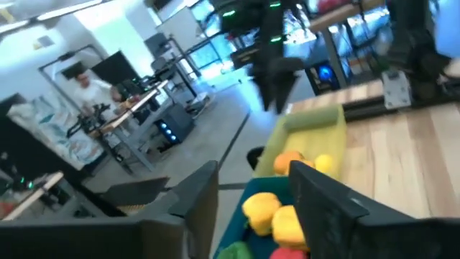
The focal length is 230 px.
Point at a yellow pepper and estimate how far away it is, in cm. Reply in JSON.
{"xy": [262, 204], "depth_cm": 46.5}
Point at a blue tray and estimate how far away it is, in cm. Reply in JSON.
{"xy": [272, 184], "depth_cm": 53.4}
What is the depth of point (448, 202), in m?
0.361
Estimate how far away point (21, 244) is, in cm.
3.6
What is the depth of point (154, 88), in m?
3.594
